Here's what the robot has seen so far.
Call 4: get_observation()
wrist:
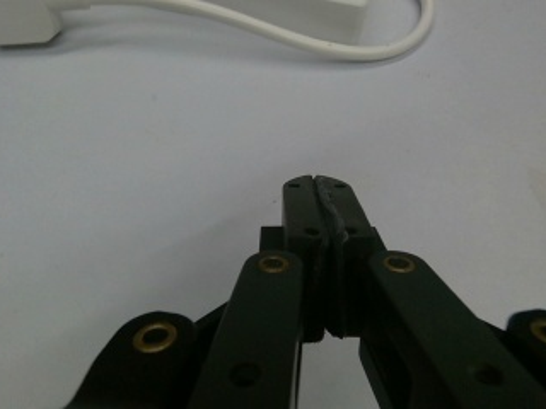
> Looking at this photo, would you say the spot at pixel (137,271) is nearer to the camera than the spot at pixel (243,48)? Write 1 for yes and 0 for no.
1
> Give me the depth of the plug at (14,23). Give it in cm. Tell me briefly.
17.8 cm, roughly.
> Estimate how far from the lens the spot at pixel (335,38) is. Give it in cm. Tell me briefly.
Depth: 19.9 cm.
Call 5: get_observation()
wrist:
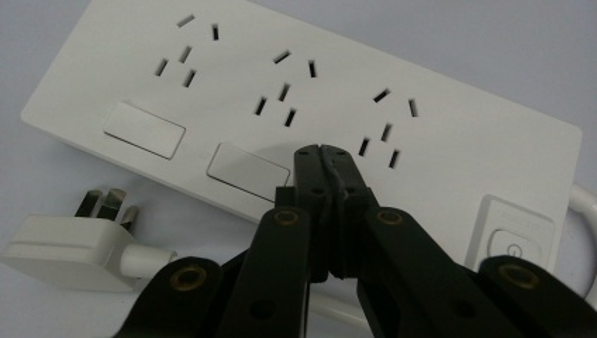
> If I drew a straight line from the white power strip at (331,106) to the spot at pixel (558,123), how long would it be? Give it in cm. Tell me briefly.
approx 9.3 cm
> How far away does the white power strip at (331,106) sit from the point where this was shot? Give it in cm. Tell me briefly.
That's 12.3 cm.
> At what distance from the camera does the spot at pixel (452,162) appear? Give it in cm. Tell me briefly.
Depth: 11.9 cm.
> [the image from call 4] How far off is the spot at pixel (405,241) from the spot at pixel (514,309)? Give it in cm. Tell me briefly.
4.9 cm or so.
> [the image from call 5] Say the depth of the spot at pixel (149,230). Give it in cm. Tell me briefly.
13.5 cm, roughly.
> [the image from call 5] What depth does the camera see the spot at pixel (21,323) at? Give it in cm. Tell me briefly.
About 12.5 cm.
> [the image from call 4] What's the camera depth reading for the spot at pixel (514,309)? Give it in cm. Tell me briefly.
The camera is 14.2 cm from the spot at pixel (514,309).
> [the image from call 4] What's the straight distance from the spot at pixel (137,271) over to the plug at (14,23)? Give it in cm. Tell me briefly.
The distance is about 13.6 cm.
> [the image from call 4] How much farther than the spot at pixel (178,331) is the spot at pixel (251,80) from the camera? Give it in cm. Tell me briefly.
Just about 12.5 cm.
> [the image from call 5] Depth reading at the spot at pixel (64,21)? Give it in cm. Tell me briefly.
The depth is 15.4 cm.
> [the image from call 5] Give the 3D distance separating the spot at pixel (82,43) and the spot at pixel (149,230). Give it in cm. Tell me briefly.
Approximately 8.3 cm.
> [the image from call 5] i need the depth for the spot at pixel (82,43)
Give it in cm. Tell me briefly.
Estimated at 12.5 cm.
